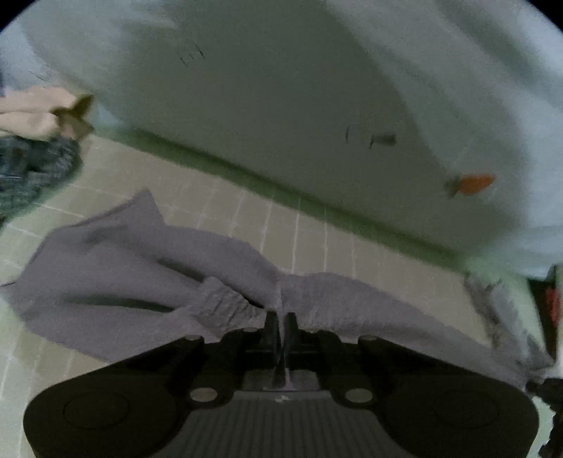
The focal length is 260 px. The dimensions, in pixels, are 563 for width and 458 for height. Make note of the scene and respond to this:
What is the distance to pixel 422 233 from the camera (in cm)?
34.0

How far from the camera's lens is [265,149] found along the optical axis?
0.980ft

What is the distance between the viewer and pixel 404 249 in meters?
0.36

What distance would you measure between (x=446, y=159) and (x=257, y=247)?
22.7cm

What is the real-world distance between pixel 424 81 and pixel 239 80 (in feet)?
0.57

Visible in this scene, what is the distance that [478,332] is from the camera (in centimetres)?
30.3

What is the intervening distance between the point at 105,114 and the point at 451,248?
25.05 inches

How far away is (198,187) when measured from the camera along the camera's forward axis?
31.5cm

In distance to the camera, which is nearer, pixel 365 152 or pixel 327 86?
pixel 327 86

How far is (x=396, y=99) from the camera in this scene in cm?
18.5

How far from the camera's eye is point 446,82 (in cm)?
15.2

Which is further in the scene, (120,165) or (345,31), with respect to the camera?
(120,165)

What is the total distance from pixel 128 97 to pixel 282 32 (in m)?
0.27

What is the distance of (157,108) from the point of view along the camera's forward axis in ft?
0.95

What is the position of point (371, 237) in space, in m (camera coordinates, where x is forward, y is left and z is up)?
(0.349, -0.123, 0.021)

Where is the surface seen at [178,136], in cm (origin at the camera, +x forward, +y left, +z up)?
(33.1, 15.3, 16.8)

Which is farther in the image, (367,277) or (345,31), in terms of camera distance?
(367,277)

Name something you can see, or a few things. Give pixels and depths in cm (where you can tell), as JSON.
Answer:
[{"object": "green grid mat", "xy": [310, 233], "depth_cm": 32.1}, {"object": "grey garment", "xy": [141, 275]}]
